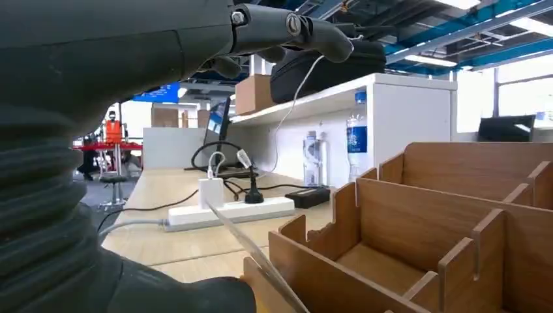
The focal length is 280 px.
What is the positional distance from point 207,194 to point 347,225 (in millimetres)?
327

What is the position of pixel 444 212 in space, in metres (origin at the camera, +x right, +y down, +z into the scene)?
(0.091, 0.029, 0.153)

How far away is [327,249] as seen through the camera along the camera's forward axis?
0.644 ft

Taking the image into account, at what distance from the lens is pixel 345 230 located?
0.672 ft

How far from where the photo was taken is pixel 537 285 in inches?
4.65

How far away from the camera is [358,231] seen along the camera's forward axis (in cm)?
21.0

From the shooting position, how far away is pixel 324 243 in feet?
0.641

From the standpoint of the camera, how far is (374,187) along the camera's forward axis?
193 mm

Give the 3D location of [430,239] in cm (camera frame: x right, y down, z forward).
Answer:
(8.9, 4.7, 16.2)

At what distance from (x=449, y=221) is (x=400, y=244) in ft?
0.128

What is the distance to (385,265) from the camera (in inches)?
7.08

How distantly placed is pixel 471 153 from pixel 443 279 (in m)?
0.111

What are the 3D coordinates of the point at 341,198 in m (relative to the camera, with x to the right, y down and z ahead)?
(0.047, 0.029, 0.203)

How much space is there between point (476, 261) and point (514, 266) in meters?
0.024

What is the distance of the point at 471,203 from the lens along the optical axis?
14.0 cm

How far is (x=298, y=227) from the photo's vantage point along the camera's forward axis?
0.623 ft

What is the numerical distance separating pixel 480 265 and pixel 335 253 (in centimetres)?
9.6
